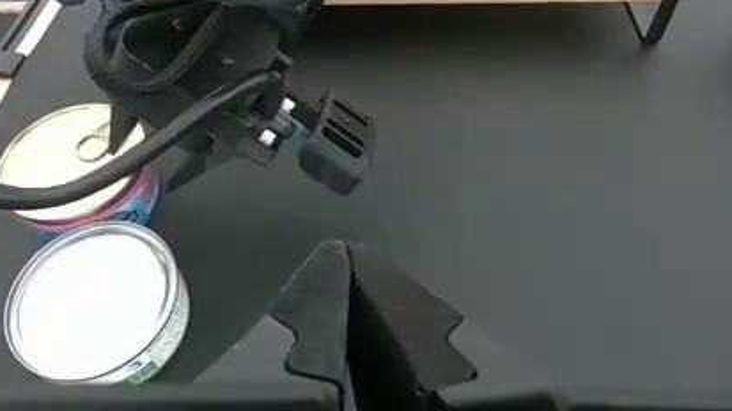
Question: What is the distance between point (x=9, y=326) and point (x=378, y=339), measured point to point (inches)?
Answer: It comes to 9.9in.

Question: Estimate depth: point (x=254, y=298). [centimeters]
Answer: 30.7cm.

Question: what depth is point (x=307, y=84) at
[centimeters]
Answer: Roughly 40.6cm.

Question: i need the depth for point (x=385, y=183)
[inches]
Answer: That's 13.9in.

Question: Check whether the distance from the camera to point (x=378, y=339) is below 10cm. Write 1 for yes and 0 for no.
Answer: 1

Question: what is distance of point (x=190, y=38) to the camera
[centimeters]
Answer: Depth: 20.4cm.

